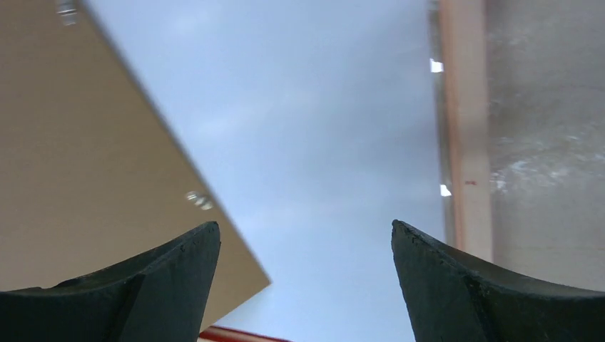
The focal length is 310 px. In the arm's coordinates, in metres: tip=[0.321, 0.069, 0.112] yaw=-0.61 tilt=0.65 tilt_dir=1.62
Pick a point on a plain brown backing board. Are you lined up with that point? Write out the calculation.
Plain brown backing board: pixel (99, 176)
Going straight down, the gripper lands at: (359, 175)
Offset right in the picture: about -0.219 m
Offset up in the picture: about -0.014 m
Picture right, in the arm's axes = (cos(yaw), sin(yaw)) = (cos(-0.61), sin(-0.61)) = (0.820, -0.573)
Picture up, in the arm's axes = (-sin(yaw), cos(yaw)) = (0.573, 0.820)
Move = offset right * picture right + offset up * picture up = -0.219 * (0.820, -0.573) + (-0.014) * (0.573, 0.820) = (-0.188, 0.114) m
Goal = tip + move = (0.321, 0.069) + (-0.188, 0.114) = (0.133, 0.183) m
Length of the move = sqrt((-0.188)^2 + 0.114^2) = 0.220 m
Lined up (within 0.02 m)? 0.220 >= 0.02, so no
